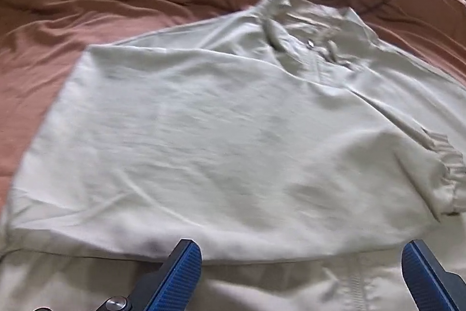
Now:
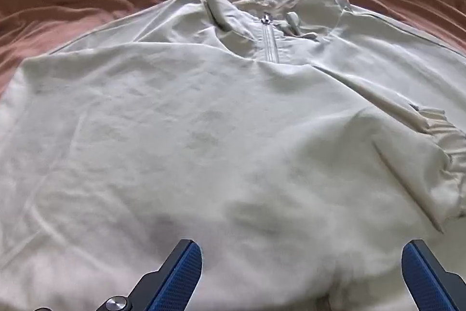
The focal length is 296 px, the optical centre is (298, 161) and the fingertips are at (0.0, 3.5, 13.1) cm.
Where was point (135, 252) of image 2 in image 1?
[217, 213]
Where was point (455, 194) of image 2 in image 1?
[450, 196]
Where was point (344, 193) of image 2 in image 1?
[372, 185]
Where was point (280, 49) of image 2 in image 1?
[322, 73]
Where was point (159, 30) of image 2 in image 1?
[225, 43]
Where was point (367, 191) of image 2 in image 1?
[388, 186]
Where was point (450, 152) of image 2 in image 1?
[449, 165]
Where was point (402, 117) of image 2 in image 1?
[415, 137]
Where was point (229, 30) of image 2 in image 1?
[282, 51]
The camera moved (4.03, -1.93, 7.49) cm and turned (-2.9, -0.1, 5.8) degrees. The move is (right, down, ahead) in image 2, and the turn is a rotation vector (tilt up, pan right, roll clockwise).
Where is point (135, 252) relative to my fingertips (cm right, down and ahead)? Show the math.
Same point in image 1: (217, 213)
Lens distortion: too large to triangulate
Depth: about 15.7 cm
Right of the camera: about -10.1 cm
Down from the camera: about 5.6 cm
From the fingertips = (right, down, depth) - fingertips = (-10.1, 5.6, 15.7) - (0.0, 3.5, 13.1) = (-10.1, 2.1, 2.6) cm
Between the fingers? no
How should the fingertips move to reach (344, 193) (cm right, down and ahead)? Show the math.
Same point in image 1: (372, 185)
Lens distortion: small
With the camera's turn undone = (372, 185) rotated by (2.9, 0.1, -5.8) degrees = (374, 162)
Disparity in y = 162 - 193 = -31 px
Pixels from centre = 162 - 161 = 1 px
Depth = (focal length * move down - pixels from centre * move ahead) / disparity = (296 * (-1.93) - 1 * 7.49) / (-31) = (-571.28 - 7.49) / (-31) = -578.77 / (-31) = 18.7 cm
Right of the camera = (x - centre x) * depth / focal length = (344 - 298) * 18.7 / 296 = 2.9 cm
Down from the camera = (y - centre y) * depth / focal length = (193 - 161) * 18.7 / 296 = 2.0 cm
From the fingertips = (right, down, depth) - fingertips = (2.9, 2.0, 18.7) - (0.0, 3.5, 13.1) = (2.9, -1.5, 5.6) cm
Between the fingers? no
